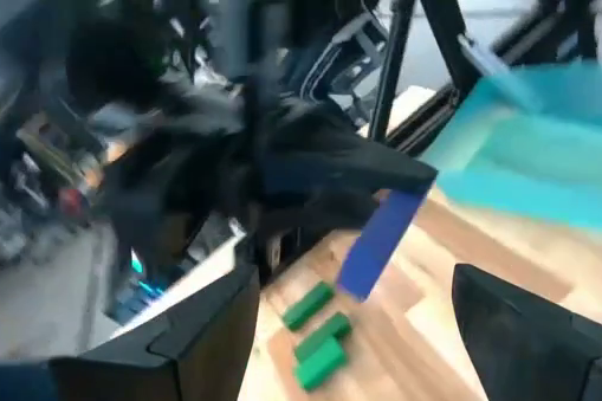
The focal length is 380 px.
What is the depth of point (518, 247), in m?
0.402
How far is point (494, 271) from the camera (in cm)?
39.9
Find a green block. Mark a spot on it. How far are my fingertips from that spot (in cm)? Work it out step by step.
Where the fingertips would meet: at (360, 283), depth ≈ 11.0 cm
Green block: at (337, 327), depth ≈ 44.7 cm
Ahead = object depth − fingertip depth = 44.7 − 11.0 = 33.7 cm
Right of the fingertips ≈ 0.4 cm
Down from the fingertips ≈ 11.0 cm
Total distance = √(ahead² + right² + down²) = √(33.7² + 0.4² + 11.0²) = 35.5 cm
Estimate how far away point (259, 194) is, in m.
0.202
